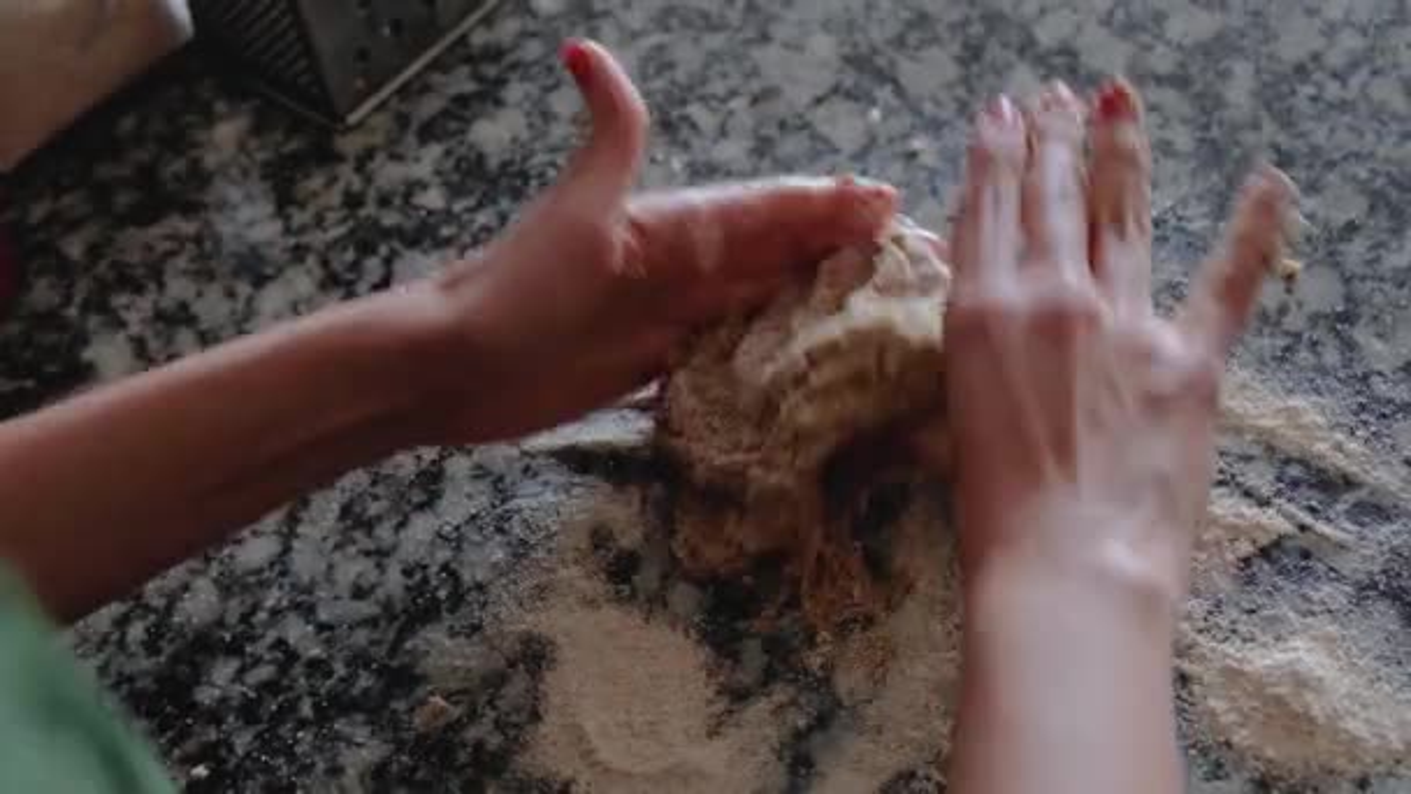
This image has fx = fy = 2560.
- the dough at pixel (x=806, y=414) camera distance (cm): 92
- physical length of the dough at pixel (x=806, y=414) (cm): 14
